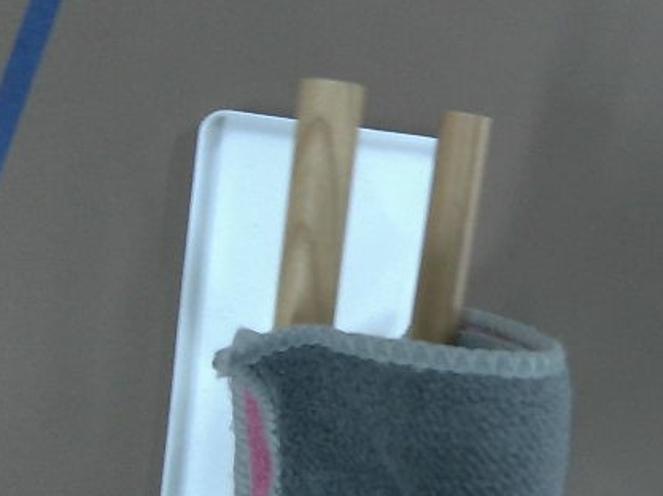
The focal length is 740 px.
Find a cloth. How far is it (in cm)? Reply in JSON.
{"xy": [399, 461], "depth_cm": 13.0}
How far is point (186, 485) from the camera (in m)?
0.286
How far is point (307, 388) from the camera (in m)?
0.136
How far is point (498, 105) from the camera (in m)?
0.296
